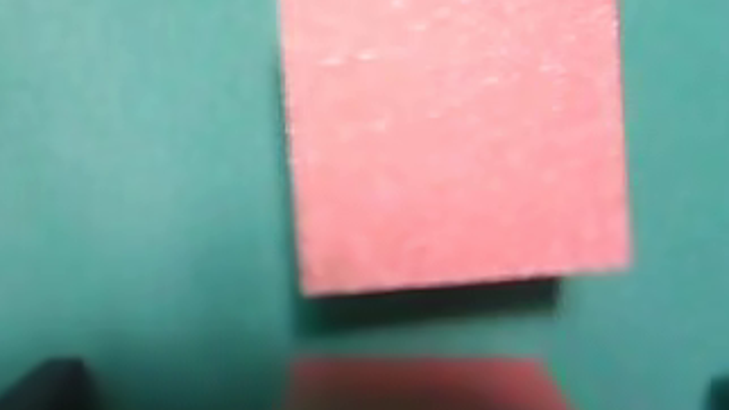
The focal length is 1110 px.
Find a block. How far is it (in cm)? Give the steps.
Pixel: (453, 71)
Endpoints: (289, 126), (621, 103)
Span in pixels = √((621 - 289)² + (126 - 103)²) = 333 px
Real span ≈ 2.9 cm
Depth = focal length × real span / span in pixels = 1110 × 2.9 / 333 = 9.7 cm
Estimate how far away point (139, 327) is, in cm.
12.6
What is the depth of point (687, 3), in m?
0.13
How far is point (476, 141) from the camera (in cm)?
9.8
